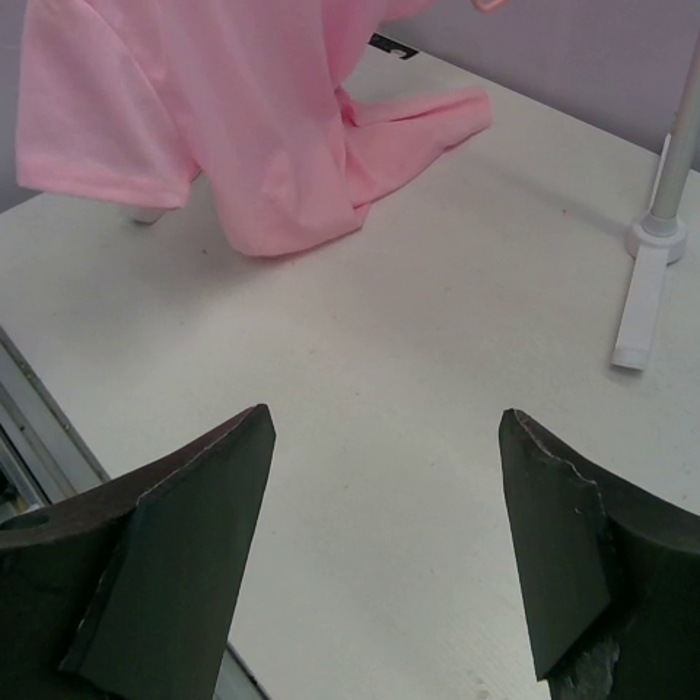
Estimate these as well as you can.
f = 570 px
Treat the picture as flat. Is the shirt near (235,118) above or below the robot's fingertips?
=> above
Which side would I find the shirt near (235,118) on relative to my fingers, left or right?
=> left
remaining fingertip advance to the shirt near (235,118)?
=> about 375 mm
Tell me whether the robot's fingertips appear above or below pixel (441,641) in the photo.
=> above
